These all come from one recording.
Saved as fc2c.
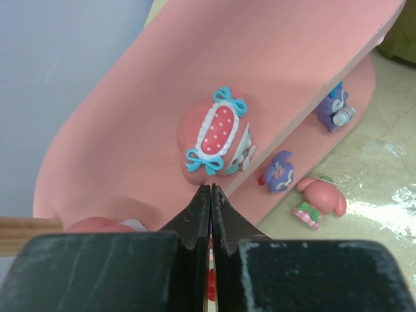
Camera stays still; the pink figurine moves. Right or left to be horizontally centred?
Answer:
Left
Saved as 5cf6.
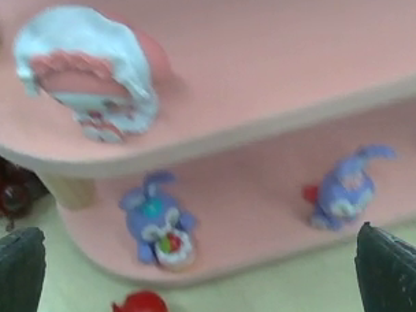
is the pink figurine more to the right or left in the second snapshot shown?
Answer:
Left
